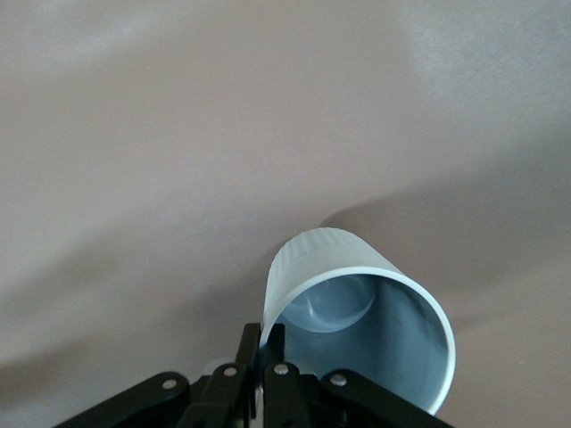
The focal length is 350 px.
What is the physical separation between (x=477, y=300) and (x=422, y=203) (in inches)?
3.17

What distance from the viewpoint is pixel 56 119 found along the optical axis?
28.5cm

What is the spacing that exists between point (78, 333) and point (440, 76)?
373mm

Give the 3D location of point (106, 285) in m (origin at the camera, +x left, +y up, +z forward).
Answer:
(0.162, -0.063, 0.306)

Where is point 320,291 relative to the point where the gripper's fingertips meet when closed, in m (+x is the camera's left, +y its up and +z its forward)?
(-0.033, 0.010, 0.064)

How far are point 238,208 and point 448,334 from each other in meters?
0.178

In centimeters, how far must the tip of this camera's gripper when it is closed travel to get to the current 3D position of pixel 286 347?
4.6

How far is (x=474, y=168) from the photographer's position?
9.10 inches

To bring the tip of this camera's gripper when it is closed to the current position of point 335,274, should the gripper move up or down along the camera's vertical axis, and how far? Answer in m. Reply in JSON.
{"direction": "up", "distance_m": 0.037}

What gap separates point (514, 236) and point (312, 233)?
0.138m

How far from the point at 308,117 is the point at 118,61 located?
15.8 centimetres

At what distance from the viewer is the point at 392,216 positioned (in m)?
0.248

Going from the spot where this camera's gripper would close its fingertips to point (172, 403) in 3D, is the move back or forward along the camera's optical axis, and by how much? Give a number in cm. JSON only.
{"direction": "back", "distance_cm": 6.0}

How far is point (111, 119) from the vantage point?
277 mm

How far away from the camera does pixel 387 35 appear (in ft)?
0.748

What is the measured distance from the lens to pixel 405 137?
23.7cm

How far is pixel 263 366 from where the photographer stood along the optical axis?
13.2cm

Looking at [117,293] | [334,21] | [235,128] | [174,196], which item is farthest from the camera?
[117,293]

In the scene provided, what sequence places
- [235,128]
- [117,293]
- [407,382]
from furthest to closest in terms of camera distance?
[117,293] > [235,128] > [407,382]

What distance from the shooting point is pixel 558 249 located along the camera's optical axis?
22.9cm

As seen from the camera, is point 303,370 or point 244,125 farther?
point 244,125

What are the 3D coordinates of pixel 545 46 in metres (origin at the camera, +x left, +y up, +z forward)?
(-0.159, 0.104, 0.211)

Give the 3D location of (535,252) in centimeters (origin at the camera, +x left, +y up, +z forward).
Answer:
(-16.8, -2.5, 23.2)

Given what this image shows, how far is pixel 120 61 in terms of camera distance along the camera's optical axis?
26.9 centimetres

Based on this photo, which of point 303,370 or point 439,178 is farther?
point 439,178

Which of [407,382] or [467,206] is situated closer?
[407,382]

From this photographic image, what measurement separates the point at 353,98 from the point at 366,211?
8.0 centimetres
